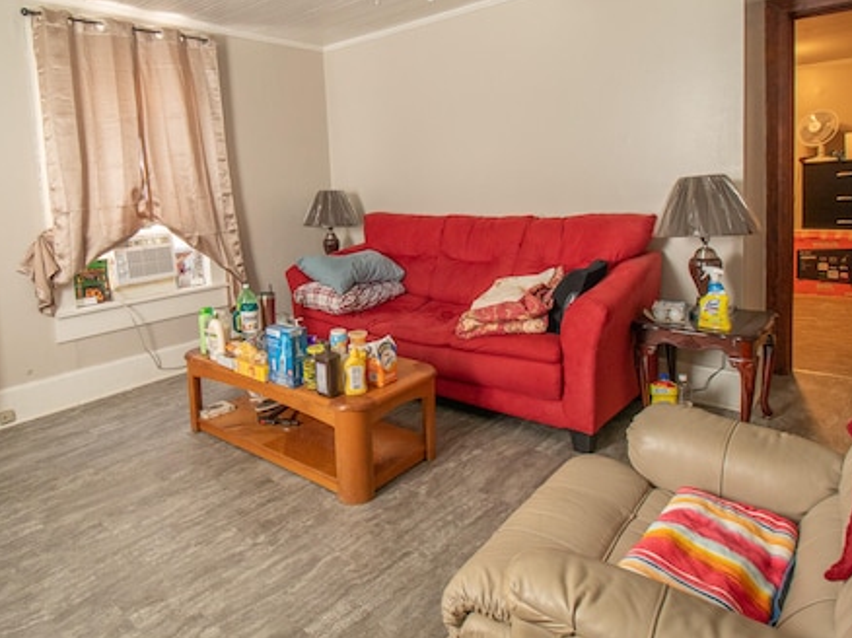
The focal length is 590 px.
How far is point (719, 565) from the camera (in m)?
1.19
